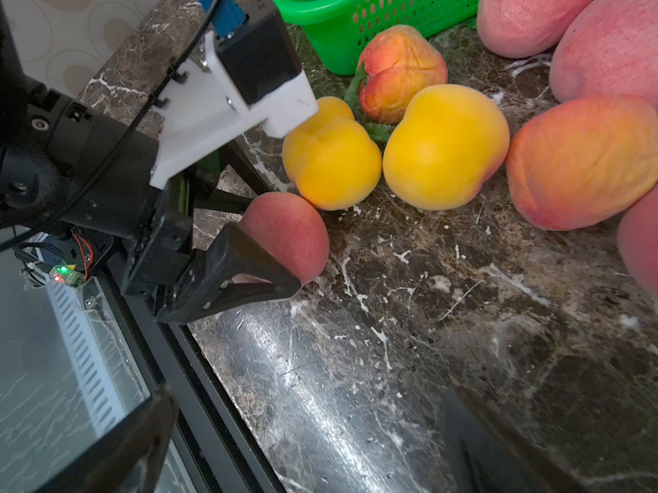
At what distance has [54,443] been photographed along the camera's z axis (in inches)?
10.67

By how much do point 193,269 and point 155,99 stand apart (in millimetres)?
91

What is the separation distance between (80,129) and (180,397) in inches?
8.92

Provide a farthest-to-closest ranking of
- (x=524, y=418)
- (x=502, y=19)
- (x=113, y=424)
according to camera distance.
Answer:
1. (x=113, y=424)
2. (x=502, y=19)
3. (x=524, y=418)

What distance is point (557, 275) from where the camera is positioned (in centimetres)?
20.7

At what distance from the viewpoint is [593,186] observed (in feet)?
0.539

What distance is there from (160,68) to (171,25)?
8.9cm

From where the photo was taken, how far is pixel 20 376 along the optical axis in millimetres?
309

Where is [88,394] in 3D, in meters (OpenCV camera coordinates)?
(-0.254, 0.146, 0.277)

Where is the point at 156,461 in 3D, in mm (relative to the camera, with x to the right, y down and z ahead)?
(-53, 61, 81)

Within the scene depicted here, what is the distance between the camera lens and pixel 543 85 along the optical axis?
9.80 inches

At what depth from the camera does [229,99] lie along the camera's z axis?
0.122 metres

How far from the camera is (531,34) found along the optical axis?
0.222 m

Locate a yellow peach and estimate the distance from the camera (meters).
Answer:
(329, 162), 0.203 meters

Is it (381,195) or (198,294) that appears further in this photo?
(381,195)

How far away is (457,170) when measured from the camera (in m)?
0.184

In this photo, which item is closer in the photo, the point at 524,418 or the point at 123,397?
the point at 524,418

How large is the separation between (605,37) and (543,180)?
91 millimetres
